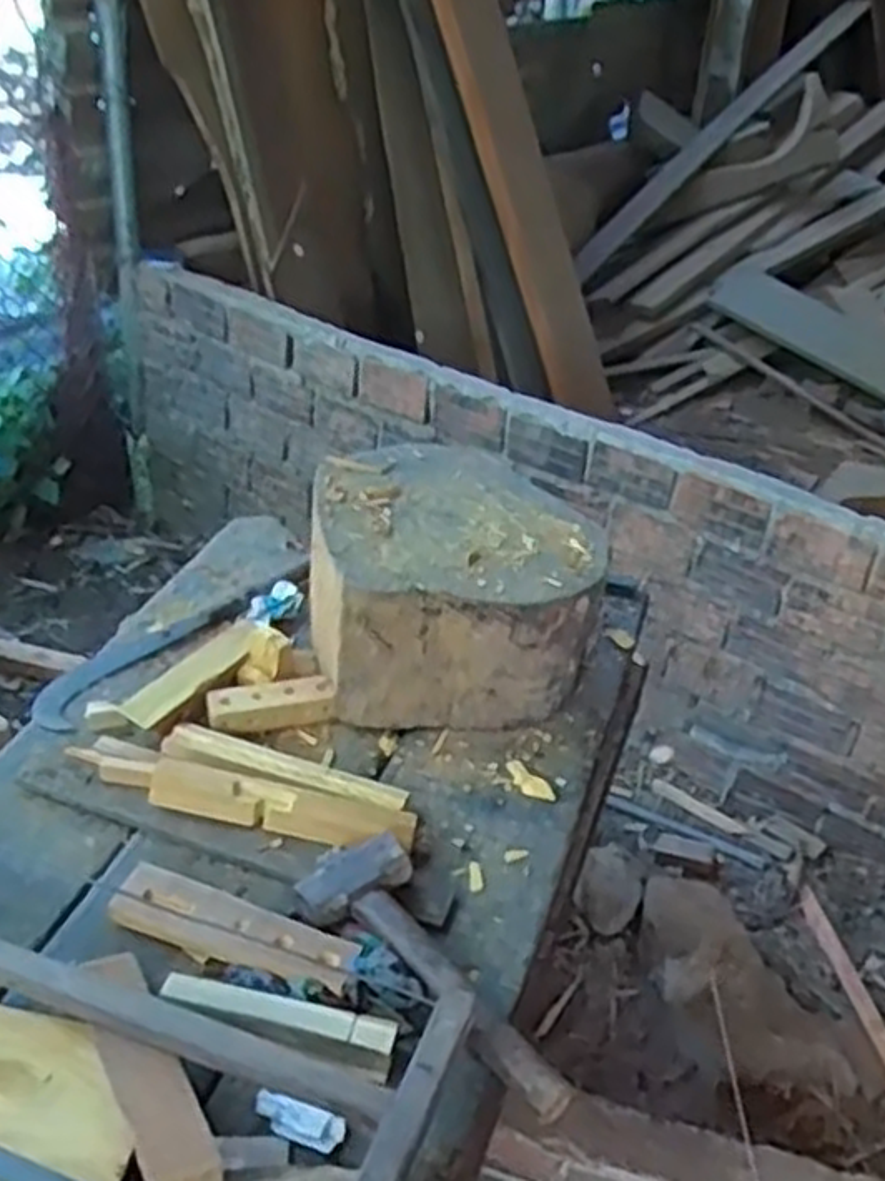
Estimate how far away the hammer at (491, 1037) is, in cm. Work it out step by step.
Edges: (351, 844), (546, 1123)
Physical size across the view ≈ 32.0 cm
Apparent size = sqrt((546 - 351)^2 + (1123 - 844)^2) = 340 px
Focal length ≈ 1080 px
Depth = focal length * physical size / apparent size = 1080 * 32.0 / 340 = 101.6 cm
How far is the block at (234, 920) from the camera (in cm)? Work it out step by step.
Edges: (118, 888), (349, 980)
Physical size across the view ≈ 24.1 cm
Apparent size = sqrt((349 - 118)^2 + (980 - 888)^2) = 249 px
Depth = focal length * physical size / apparent size = 1080 * 24.1 / 249 = 104.5 cm
